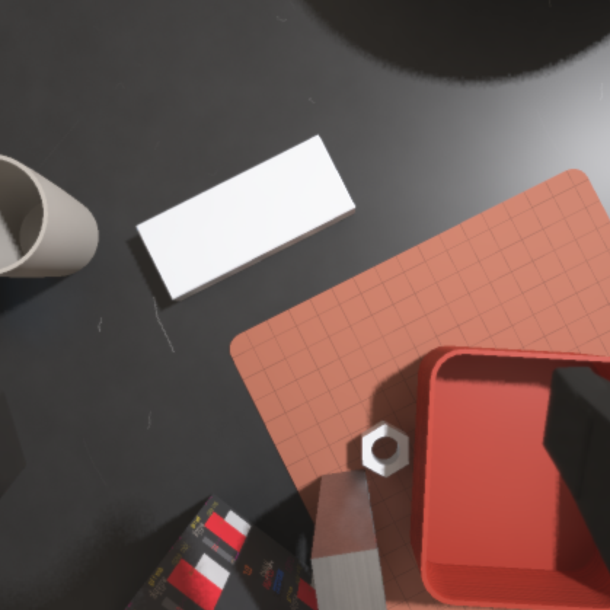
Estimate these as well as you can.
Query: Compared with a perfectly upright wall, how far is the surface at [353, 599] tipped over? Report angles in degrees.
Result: 90°.
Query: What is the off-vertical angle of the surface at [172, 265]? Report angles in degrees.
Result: 90°.
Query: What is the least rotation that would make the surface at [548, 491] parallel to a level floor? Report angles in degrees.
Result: 0°.
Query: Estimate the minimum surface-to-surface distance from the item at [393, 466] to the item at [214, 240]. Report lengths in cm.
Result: 11.6 centimeters.
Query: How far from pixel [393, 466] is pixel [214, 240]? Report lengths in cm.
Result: 16.2 centimeters.
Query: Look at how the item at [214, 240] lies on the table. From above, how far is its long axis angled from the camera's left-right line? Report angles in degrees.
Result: 27°.
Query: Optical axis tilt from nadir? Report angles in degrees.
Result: 4°.
